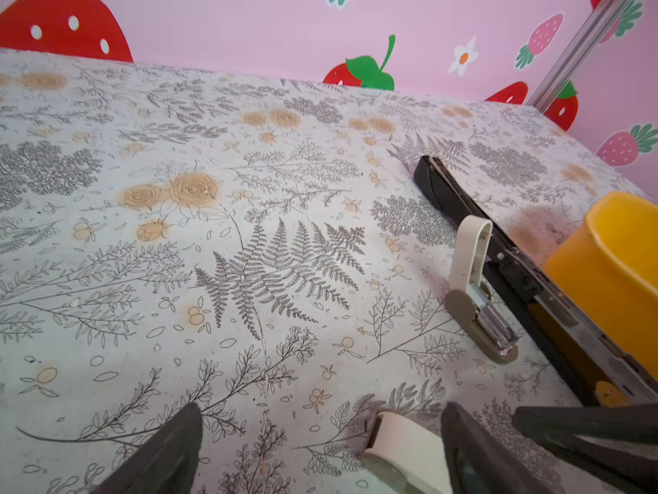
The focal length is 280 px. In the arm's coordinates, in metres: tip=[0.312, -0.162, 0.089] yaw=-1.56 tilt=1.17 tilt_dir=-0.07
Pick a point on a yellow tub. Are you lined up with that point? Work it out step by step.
Yellow tub: at (643, 289)
Going straight down, the gripper lands at: (293, 454)
Offset right in the picture ≈ 0.251 m
Offset up in the picture ≈ 0.093 m
Picture right, in the arm's axes = (cos(yaw), sin(yaw)) = (cos(-1.56), sin(-1.56)) = (0.011, -1.000)
Picture up, in the arm's axes = (-sin(yaw), cos(yaw)) = (1.000, 0.011)
Move = offset right × picture right + offset up × picture up = 0.251 × (0.011, -1.000) + 0.093 × (1.000, 0.011) = (0.096, -0.250) m
New position = tip + move = (0.312, -0.162) + (0.096, -0.250) = (0.408, -0.412) m
Distance to move = √(0.096² + (-0.250)²) = 0.268 m
Lined up (within 0.02 m)? 0.268 ≥ 0.02, so no
